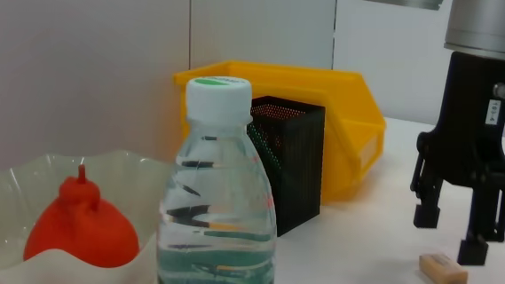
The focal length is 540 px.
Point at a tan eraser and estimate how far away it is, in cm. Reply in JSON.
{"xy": [444, 268], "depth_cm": 41.9}
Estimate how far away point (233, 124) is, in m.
0.251
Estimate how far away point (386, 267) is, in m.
0.445
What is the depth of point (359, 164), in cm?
55.0
